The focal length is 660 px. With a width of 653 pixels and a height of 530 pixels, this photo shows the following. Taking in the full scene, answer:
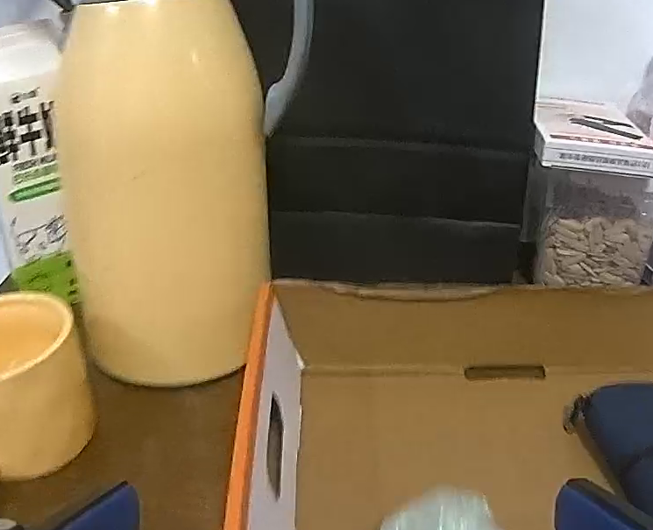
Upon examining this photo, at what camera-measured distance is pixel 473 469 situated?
0.364 meters

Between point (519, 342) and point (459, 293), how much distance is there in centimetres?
6.1

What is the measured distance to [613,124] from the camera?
0.502 meters

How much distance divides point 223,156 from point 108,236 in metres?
0.086

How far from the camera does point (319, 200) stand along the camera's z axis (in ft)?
1.769

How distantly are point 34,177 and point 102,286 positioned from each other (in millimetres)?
136

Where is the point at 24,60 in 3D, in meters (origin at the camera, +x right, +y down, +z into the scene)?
(-0.230, -0.160, 0.447)

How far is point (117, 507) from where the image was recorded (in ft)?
0.404

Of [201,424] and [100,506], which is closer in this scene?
[100,506]

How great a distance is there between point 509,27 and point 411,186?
0.151 meters

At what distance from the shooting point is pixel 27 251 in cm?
49.2

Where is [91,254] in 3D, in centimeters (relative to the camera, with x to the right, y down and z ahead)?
(-15.0, -0.9, 40.0)

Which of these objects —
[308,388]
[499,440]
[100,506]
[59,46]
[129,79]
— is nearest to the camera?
[100,506]

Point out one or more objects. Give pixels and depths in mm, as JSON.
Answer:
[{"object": "brown tabletop", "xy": [159, 440], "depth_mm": 387}, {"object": "open cardboard box", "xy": [528, 404], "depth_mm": 417}]

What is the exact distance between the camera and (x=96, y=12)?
0.348 meters

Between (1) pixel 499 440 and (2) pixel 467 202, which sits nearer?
(1) pixel 499 440

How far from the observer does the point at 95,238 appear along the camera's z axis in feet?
1.290

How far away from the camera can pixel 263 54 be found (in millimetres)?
497
